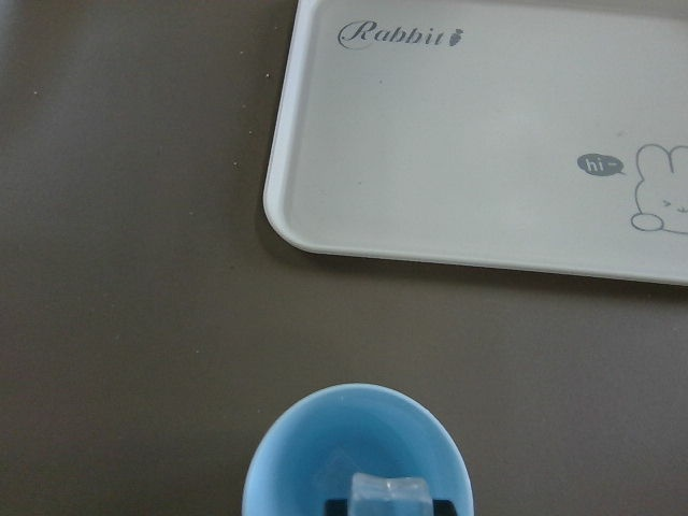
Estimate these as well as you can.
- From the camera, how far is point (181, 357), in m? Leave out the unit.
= 0.265
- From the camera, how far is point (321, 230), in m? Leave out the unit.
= 0.293
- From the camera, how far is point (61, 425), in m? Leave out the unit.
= 0.251
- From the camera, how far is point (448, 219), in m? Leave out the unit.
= 0.296
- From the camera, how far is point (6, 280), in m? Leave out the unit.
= 0.281
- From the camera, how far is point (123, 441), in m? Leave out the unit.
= 0.249
